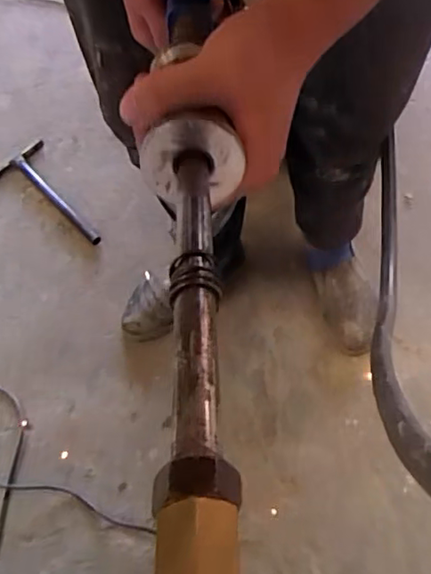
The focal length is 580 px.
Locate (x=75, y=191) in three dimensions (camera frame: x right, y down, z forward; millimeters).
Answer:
(-298, -213, 1287)

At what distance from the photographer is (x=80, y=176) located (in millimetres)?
1301

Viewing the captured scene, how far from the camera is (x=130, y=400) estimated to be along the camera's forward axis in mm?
1076

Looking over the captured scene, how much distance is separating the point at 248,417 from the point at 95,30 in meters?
0.69

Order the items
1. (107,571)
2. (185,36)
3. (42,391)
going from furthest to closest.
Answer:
(42,391)
(107,571)
(185,36)

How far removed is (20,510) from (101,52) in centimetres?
77.0

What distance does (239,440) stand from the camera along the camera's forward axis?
1030 millimetres

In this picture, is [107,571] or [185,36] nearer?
[185,36]

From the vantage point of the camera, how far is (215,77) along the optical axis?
29.5cm

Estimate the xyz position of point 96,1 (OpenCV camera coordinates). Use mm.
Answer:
(-121, -298, 596)

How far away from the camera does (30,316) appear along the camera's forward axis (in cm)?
117.8

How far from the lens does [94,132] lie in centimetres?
134.3

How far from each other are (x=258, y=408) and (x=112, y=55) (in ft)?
2.18

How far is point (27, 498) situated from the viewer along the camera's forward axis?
104.0 centimetres

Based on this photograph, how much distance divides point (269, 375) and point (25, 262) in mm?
560

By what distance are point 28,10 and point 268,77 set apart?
1.51 m

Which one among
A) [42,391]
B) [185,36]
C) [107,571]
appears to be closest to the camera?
[185,36]

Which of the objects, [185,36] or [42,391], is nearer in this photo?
[185,36]

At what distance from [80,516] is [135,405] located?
0.638 ft

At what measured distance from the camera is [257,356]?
1.09 metres

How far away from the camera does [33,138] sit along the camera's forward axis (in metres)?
1.37

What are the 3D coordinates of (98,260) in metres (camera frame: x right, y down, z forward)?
(-0.231, -0.060, 1.208)
